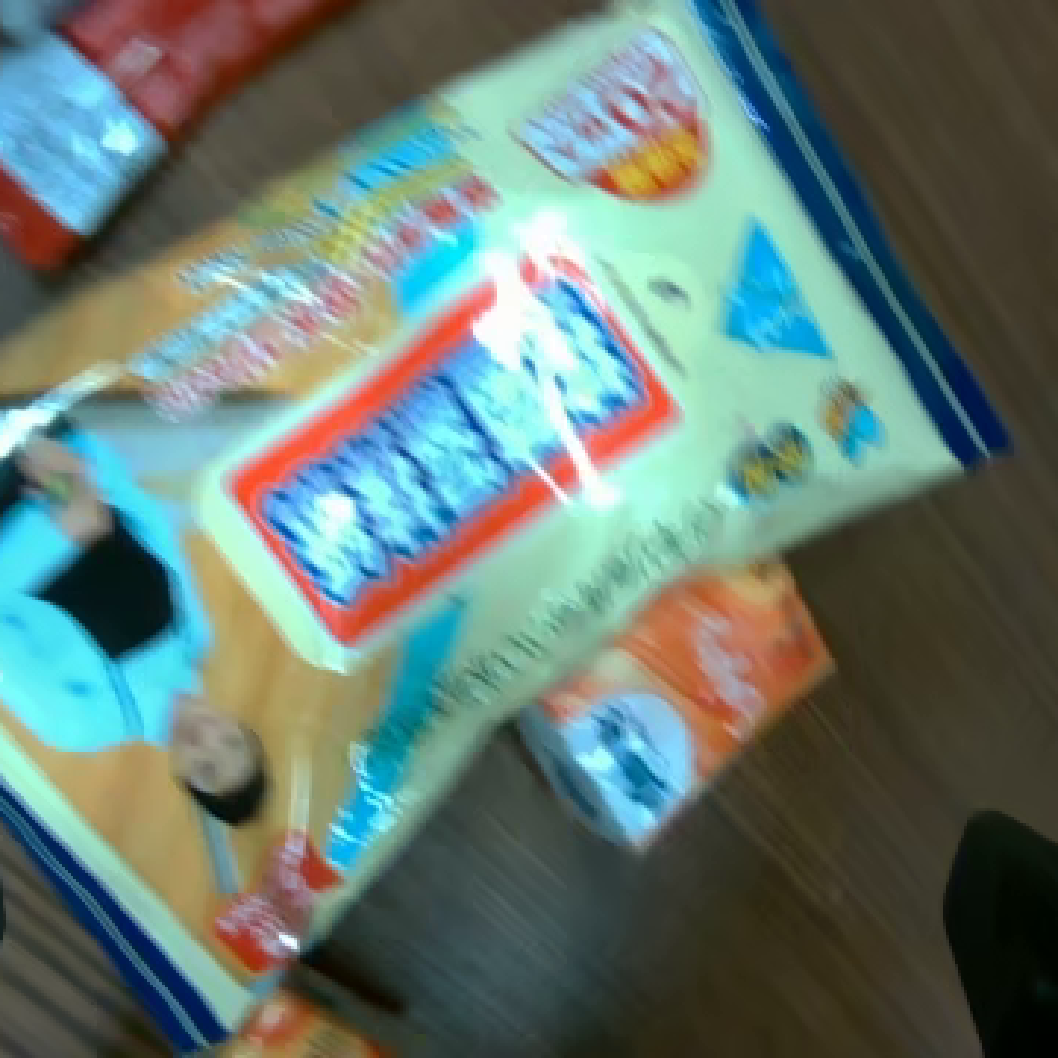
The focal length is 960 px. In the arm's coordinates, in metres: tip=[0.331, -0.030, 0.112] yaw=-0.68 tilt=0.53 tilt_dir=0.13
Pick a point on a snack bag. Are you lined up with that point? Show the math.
Snack bag: pixel (216, 556)
Going straight down, the gripper lands at: (277, 666)
Gap right in the image ≈ -0.011 m
Gap up in the image ≈ 0.022 m
Image right, in the arm's axes = (cos(yaw), sin(yaw)) = (cos(-0.68), sin(-0.68)) = (0.778, -0.629)
Image up, in the arm's axes = (-sin(yaw), cos(yaw)) = (0.629, 0.778)
Move = gap right · image right + gap up · image up = -0.011 · (0.778, -0.629) + 0.022 · (0.629, 0.778) = (0.005, 0.024) m
Target = tip + move = (0.331, -0.030) + (0.005, 0.024) = (0.336, -0.006) m
Length of the move = √(0.005² + 0.024²) = 0.025 m
Lined up (within 0.02 m)? 0.025 ≥ 0.02, so no
